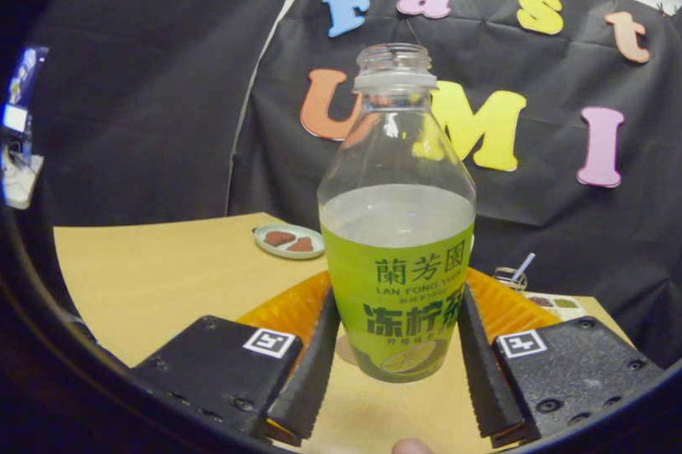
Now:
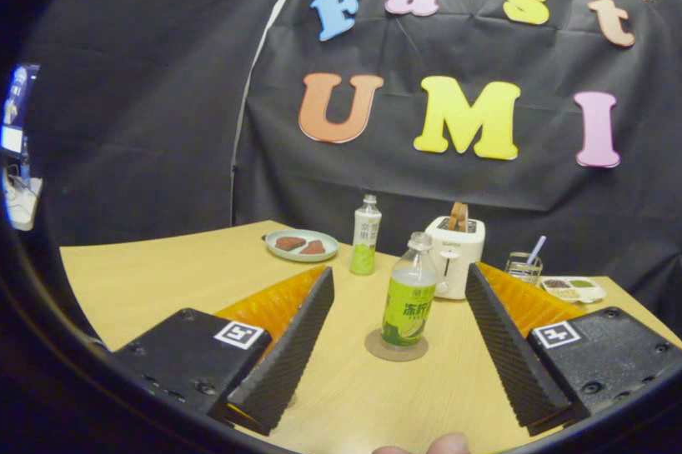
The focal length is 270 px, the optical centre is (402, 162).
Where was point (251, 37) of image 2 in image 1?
[260, 29]
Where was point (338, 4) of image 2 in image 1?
[349, 1]
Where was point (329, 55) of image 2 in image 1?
[337, 52]
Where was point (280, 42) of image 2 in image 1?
[289, 36]
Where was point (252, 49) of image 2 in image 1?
[260, 41]
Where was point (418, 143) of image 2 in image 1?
[417, 148]
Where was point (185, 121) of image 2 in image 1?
[188, 109]
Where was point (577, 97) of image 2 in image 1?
[584, 112]
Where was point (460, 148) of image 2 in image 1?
[459, 156]
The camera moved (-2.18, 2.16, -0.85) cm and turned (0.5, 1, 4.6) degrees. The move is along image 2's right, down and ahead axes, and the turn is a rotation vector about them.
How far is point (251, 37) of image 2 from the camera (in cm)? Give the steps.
Match in image 1: (260, 29)
Lens distortion: too large to triangulate
Depth ~ 98.2 cm
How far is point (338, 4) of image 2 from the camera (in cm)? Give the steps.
Match in image 1: (349, 1)
Lens distortion: too large to triangulate
Depth ~ 98.0 cm
